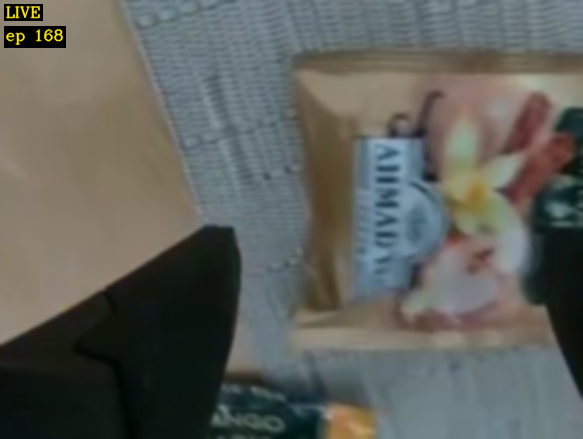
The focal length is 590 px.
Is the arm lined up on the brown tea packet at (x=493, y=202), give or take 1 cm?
No.
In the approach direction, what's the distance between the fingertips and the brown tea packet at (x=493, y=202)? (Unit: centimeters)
Approx. 0.8 cm.
